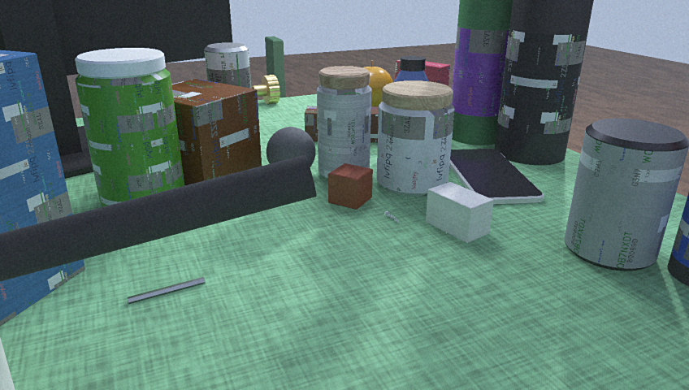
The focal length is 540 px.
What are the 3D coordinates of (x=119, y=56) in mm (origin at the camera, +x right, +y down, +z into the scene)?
(-203, -124, 483)

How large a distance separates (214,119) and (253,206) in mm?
319

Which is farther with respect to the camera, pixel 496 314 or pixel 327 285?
pixel 327 285

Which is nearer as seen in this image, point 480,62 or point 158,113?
point 158,113

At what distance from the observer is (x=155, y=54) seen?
1.623ft

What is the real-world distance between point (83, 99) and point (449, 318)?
36.6cm

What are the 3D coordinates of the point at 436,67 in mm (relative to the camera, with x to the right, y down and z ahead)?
(149, -207, 868)

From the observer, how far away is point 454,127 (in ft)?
2.426

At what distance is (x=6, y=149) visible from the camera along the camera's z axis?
35.7 cm

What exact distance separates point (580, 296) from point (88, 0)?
0.625 meters

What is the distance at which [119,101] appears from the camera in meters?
0.470

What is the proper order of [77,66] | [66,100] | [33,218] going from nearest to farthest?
[33,218], [77,66], [66,100]

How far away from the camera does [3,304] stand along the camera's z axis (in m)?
0.372

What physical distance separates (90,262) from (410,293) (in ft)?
0.876

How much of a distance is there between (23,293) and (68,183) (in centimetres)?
24.7

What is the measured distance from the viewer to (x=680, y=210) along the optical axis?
54.4 centimetres

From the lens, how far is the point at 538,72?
617 mm

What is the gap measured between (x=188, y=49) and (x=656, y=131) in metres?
0.586

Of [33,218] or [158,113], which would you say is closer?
[33,218]

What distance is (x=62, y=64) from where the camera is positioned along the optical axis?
2.050 ft

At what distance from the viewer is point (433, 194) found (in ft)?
1.642

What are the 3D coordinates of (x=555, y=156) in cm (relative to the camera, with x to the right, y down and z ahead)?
(25.9, -4.7, 65.9)

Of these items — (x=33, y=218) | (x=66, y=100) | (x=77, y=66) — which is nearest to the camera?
(x=33, y=218)
